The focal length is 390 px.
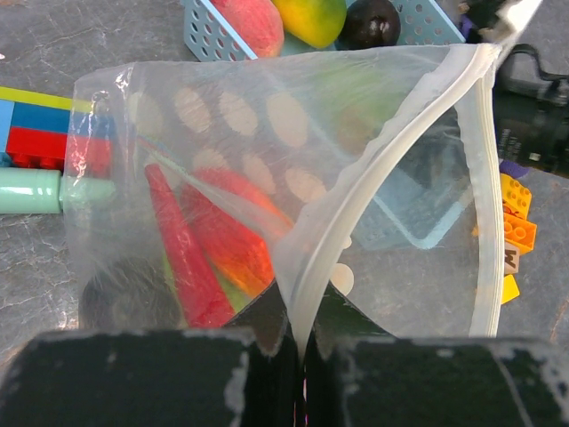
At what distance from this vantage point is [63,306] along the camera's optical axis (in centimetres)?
28.5

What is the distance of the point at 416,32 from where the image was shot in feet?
1.301

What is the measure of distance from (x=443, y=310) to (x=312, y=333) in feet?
1.169

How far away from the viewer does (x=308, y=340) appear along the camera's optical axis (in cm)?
7.5

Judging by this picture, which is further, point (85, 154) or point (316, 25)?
point (316, 25)

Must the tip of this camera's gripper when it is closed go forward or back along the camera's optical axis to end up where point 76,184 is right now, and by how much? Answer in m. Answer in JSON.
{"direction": "forward", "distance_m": 0.134}

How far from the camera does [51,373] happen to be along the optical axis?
0.107 feet

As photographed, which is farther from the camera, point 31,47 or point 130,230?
point 31,47

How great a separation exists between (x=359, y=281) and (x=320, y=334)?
0.300m

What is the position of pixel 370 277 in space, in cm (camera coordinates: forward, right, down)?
(37.0, 8.4, 6.3)

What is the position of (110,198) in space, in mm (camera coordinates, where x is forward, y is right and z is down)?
(284, -125, -11)

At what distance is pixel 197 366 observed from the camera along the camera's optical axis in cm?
3.2

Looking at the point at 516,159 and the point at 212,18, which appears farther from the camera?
the point at 212,18

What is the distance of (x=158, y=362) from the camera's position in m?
0.033

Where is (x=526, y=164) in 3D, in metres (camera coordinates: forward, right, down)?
(0.261, 0.172, -0.035)

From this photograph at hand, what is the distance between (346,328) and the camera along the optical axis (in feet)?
0.259

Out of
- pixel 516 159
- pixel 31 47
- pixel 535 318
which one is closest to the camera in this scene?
pixel 516 159

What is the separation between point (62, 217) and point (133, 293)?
3.33 inches

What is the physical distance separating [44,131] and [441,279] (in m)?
0.377

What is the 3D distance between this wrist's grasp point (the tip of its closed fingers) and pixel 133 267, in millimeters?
169

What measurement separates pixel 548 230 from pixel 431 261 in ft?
0.646

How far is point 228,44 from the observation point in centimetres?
30.3

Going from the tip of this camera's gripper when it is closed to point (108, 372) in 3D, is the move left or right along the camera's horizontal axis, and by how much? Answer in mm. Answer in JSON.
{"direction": "left", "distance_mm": 22}

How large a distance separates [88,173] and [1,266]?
0.088 m

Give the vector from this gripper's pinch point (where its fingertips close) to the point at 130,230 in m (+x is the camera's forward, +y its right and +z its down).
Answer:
(0.126, -0.115, -0.007)

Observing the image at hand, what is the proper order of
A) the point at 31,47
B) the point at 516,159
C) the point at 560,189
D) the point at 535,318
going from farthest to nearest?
the point at 560,189 > the point at 535,318 > the point at 31,47 > the point at 516,159

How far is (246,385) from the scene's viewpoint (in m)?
0.035
